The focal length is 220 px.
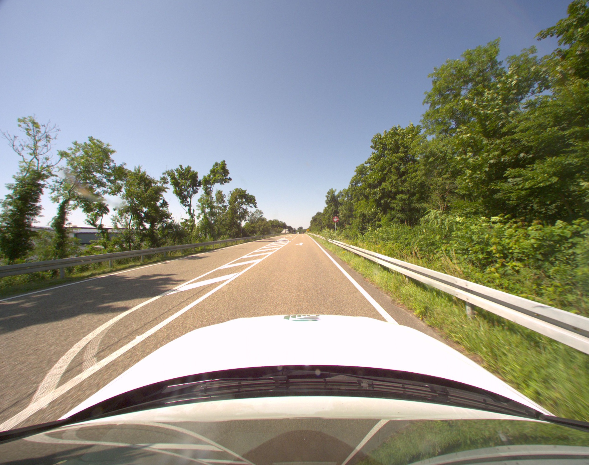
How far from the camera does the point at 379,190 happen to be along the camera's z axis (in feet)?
69.0

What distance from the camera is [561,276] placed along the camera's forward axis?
12.8 ft

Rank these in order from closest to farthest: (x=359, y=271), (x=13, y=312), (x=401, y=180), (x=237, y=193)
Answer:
(x=13, y=312)
(x=359, y=271)
(x=401, y=180)
(x=237, y=193)

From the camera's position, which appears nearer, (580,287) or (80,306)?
(580,287)

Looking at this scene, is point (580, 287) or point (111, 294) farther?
point (111, 294)

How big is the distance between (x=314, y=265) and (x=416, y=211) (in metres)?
17.4

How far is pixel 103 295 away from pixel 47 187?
35.4 feet

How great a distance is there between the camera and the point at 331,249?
1608 cm

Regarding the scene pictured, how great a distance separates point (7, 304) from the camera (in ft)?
16.6

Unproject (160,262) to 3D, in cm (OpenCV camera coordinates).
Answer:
(-765, 171, 1226)

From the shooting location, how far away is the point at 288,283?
655cm

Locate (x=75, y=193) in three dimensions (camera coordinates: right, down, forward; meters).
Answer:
(-13.26, -2.20, 13.07)

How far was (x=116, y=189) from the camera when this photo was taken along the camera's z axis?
15.5 metres

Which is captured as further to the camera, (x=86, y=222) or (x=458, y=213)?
(x=86, y=222)

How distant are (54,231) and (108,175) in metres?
3.97

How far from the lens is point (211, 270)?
9.10 m

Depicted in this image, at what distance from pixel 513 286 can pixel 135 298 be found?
28.3ft

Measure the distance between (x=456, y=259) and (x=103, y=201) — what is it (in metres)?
20.2

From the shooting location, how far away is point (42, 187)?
36.2 ft

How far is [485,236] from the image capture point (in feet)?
22.0

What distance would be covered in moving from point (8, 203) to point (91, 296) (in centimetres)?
976

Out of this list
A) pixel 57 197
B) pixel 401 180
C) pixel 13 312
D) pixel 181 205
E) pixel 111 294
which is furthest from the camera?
pixel 181 205

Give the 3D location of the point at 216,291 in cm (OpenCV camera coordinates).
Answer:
(-214, 156, 573)
